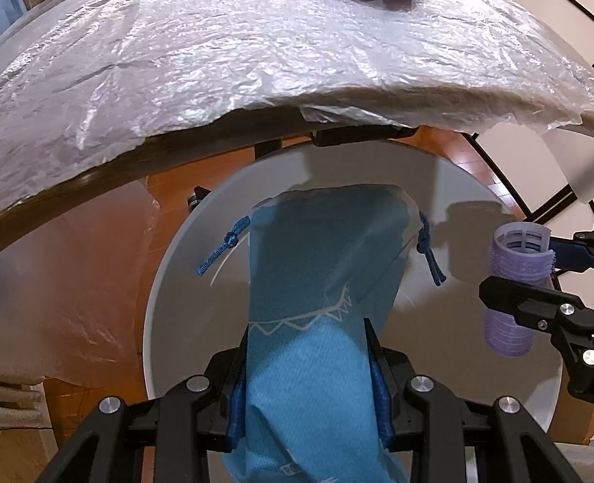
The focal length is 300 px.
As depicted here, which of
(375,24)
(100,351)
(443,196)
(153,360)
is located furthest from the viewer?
(100,351)

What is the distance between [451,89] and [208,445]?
0.385ft

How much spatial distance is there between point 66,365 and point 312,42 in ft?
1.572

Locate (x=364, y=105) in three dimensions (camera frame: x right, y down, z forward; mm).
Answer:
(16, -32, 64)

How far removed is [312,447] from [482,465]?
0.048 m

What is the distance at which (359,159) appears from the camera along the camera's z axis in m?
0.191

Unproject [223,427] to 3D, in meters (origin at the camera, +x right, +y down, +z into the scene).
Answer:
(-0.019, 0.046, 0.063)

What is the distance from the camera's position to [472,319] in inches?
7.14

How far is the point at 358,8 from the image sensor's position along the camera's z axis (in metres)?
0.093

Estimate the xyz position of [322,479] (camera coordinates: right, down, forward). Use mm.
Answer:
(6, 56, 54)

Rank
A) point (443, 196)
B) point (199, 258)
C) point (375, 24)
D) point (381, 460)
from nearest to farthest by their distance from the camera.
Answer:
point (381, 460) < point (375, 24) < point (199, 258) < point (443, 196)

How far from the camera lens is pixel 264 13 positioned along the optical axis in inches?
3.28

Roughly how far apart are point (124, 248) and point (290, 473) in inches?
24.52

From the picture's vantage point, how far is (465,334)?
17.8cm

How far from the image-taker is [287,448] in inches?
2.33

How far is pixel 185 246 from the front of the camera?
0.523 feet

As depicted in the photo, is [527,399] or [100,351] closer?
[527,399]

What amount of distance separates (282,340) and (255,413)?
0.071 ft

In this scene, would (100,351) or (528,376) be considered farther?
(100,351)

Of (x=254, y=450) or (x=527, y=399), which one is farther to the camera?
(x=527, y=399)

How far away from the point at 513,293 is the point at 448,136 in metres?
1.364

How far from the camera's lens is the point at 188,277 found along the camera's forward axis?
15.8 centimetres

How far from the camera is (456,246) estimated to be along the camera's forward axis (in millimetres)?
196
